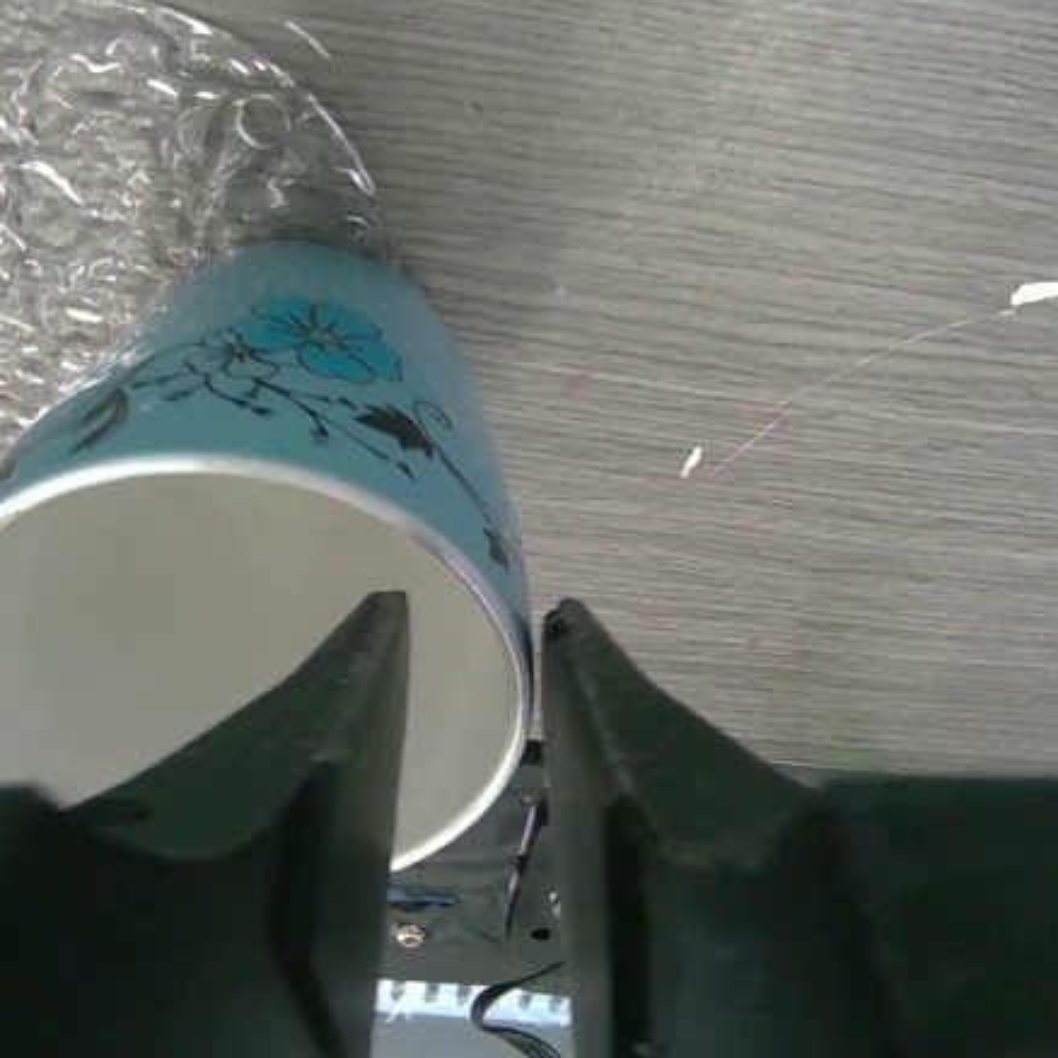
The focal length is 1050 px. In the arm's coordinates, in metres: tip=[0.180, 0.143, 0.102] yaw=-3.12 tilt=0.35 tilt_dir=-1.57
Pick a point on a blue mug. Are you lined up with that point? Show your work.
Blue mug: at (121, 629)
Spot straight below the gripper: (468, 618)
Offset right in the image ≈ -0.052 m
Offset up in the image ≈ -0.006 m
Image right, in the arm's axes = (cos(yaw), sin(yaw)) = (cos(-3.12), sin(-3.12)) = (-1.000, -0.022)
Image up, in the arm's axes = (-sin(yaw), cos(yaw)) = (0.022, -1.000)
Move = offset right × image right + offset up × image up = -0.052 × (-1.000, -0.022) + (-0.006) × (0.022, -1.000) = (0.052, 0.007) m
Goal = tip + move = (0.180, 0.143) + (0.052, 0.007) = (0.232, 0.150) m
Distance to move = √(0.052² + 0.007²) = 0.052 m
Lined up (within 0.02 m)? 0.052 ≥ 0.02, so no
